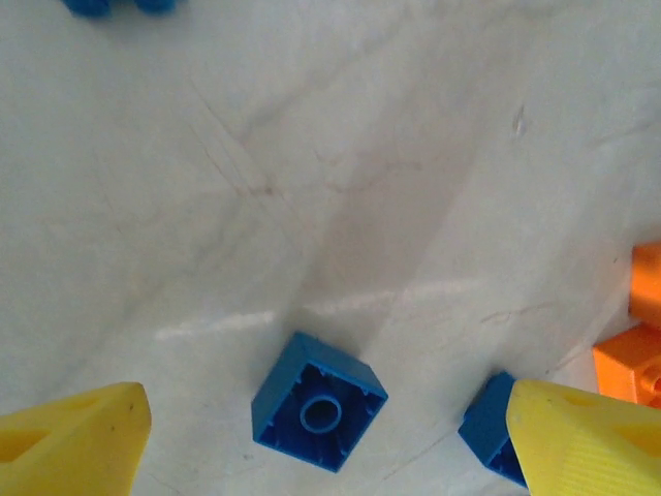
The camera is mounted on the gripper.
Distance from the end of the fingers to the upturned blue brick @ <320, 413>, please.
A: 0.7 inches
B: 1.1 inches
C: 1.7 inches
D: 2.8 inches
C
